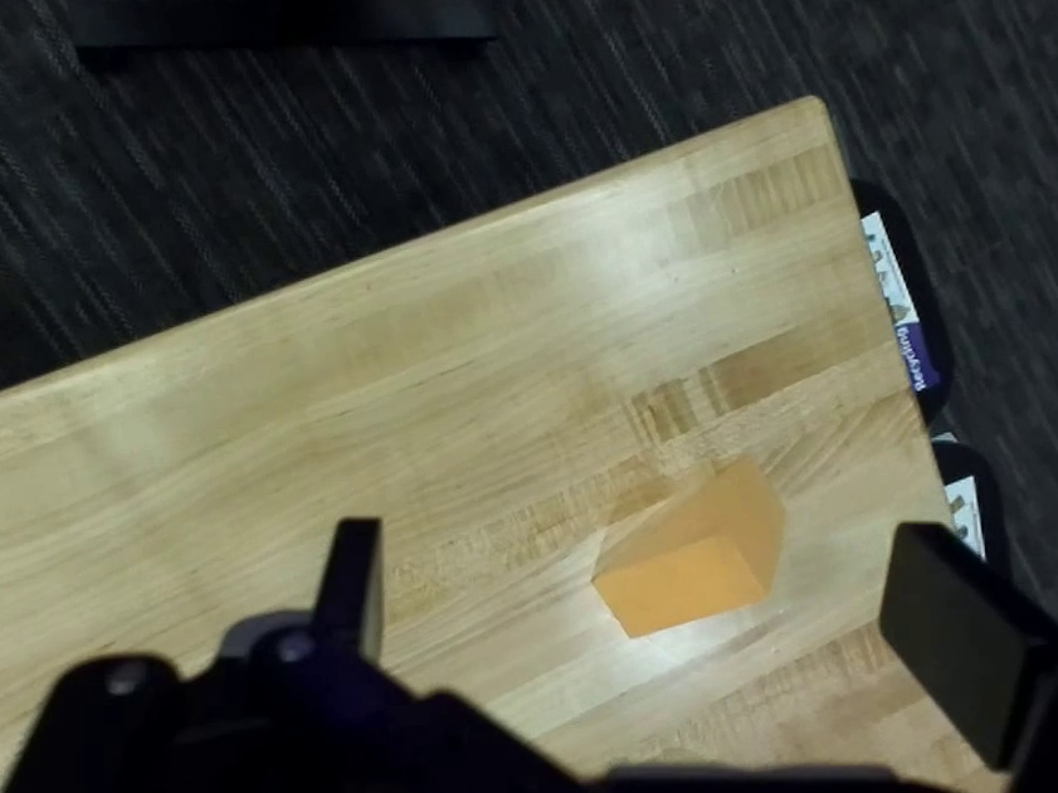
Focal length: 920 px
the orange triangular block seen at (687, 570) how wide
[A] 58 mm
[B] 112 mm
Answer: [A] 58 mm
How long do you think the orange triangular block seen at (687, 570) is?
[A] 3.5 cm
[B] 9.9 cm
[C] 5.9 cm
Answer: [B] 9.9 cm
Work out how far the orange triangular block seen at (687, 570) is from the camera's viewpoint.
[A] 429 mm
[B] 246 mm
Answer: [A] 429 mm
